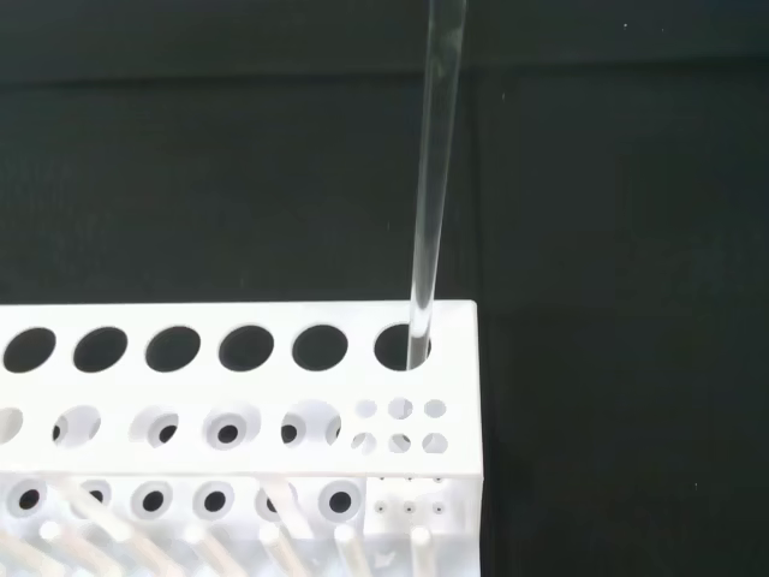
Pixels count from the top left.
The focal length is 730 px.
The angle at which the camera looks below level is 55°.
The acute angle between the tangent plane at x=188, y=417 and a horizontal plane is 1°.
